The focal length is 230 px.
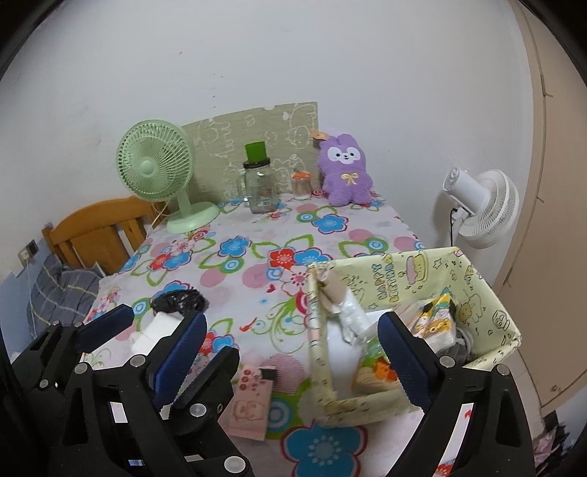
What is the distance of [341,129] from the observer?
1.951 feet

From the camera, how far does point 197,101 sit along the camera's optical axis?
0.525m

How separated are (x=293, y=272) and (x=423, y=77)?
2.395 ft

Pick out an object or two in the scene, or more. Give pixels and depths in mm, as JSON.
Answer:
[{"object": "white block", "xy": [158, 327], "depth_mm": 278}, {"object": "white fan", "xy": [477, 206], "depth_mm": 521}, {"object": "purple plush", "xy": [345, 174], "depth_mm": 547}, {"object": "yellow-green printed box", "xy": [404, 272], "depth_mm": 240}]

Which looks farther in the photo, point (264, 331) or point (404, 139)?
point (404, 139)

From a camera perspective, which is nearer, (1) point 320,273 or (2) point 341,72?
(1) point 320,273

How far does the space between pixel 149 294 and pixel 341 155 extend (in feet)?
1.848

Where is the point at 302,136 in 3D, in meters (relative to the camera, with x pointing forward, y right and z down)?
(0.609, 0.032, -0.340)

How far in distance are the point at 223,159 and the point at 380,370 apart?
67.6cm

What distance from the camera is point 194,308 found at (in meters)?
0.310

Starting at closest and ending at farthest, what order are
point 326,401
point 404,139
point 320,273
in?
point 326,401 → point 320,273 → point 404,139

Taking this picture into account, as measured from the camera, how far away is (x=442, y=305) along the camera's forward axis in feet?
0.676

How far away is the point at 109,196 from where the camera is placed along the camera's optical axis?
66.4 centimetres

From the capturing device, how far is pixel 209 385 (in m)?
0.082

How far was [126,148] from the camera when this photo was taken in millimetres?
389

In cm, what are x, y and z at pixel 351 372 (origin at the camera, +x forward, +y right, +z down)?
(21.8, 6.6, 13.3)

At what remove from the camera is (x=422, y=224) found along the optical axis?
77.7 cm

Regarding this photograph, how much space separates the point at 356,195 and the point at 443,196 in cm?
44.4
